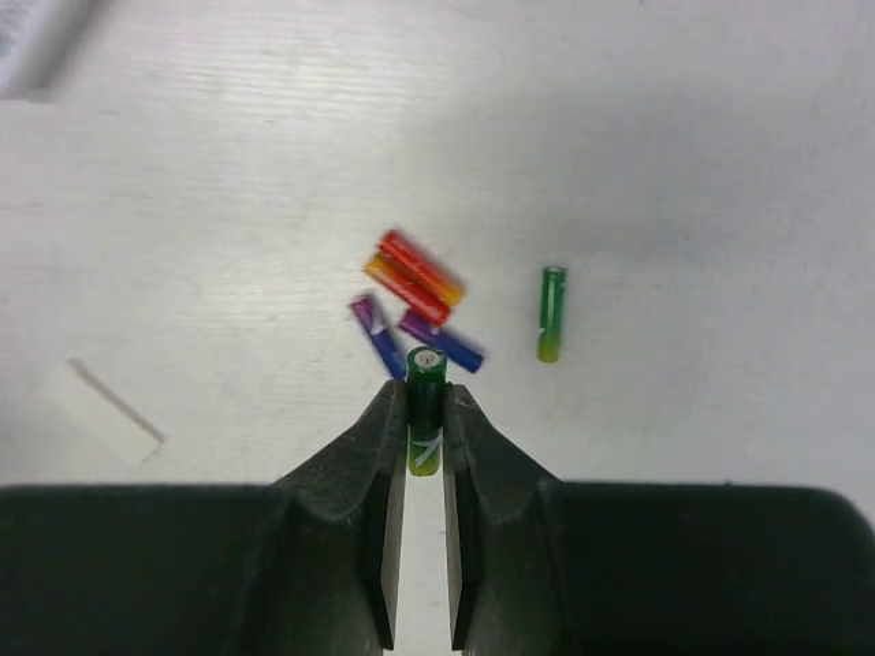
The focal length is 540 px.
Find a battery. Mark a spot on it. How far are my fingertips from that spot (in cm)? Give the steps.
Where the fingertips would meet: pixel (424, 394), depth ~ 14.9 cm
Battery: pixel (554, 274), depth ~ 23.4 cm
Ahead = object depth - fingertip depth = 23.4 - 14.9 = 8.5 cm
Right of the fingertips ~ 5.5 cm
Down from the fingertips ~ -4.1 cm
Distance = sqrt(ahead**2 + right**2 + down**2) = sqrt(8.5**2 + 5.5**2 + (-4.1)**2) = 10.9 cm
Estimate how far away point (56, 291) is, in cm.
25.6
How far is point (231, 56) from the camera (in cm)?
21.5
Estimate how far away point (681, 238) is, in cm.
23.2
